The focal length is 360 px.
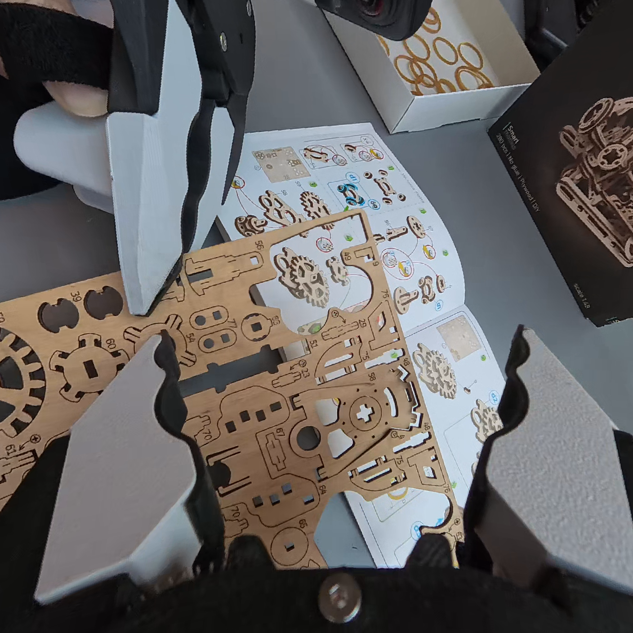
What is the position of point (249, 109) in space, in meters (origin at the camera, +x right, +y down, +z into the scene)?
(-0.040, -0.128, 0.246)

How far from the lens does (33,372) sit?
13.6cm

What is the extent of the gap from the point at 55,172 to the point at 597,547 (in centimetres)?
18.2

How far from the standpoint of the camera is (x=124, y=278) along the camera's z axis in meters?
0.133

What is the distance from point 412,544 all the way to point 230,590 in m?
0.173

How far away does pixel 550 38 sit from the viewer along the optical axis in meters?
0.386

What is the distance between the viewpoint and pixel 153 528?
2.44 inches

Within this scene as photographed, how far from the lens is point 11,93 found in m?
0.179

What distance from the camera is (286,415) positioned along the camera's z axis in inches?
5.81

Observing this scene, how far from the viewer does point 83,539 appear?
6.2 cm

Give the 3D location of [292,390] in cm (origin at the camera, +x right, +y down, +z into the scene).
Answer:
(-0.9, 3.2, 14.9)

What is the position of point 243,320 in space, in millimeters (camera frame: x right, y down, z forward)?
(-28, 3, 147)

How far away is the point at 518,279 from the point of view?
0.283 metres

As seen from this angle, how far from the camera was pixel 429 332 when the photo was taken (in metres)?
0.233

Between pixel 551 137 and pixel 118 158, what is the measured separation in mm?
306
